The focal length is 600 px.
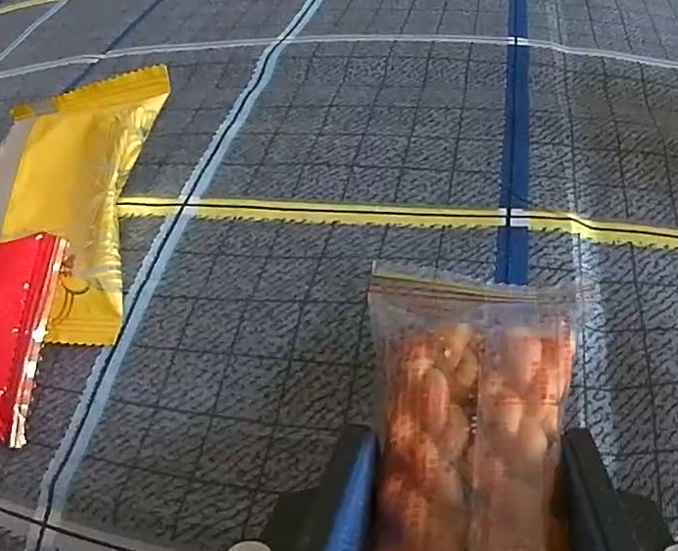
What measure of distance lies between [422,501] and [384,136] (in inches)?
5.18

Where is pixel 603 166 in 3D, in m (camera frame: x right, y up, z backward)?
(0.085, 0.036, -0.180)

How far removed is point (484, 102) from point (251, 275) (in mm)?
107

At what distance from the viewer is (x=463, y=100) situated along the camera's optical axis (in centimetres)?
21.2

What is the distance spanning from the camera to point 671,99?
0.663ft

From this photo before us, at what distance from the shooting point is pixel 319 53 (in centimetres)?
24.9

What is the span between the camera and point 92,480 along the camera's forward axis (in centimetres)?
13.3

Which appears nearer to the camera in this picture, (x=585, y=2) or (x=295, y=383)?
(x=295, y=383)

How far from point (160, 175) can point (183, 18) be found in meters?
0.142

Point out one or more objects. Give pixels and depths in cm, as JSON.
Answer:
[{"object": "yellow pack", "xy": [79, 185], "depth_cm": 17.8}]

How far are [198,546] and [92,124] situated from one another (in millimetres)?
138

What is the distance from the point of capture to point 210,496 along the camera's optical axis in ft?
0.418

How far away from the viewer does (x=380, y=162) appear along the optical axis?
0.635 feet

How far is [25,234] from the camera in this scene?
0.173m

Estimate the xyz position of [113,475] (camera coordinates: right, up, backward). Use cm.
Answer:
(-5.6, -4.7, -13.4)

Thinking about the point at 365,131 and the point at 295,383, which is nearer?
the point at 295,383

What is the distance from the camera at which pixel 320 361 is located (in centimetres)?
14.7
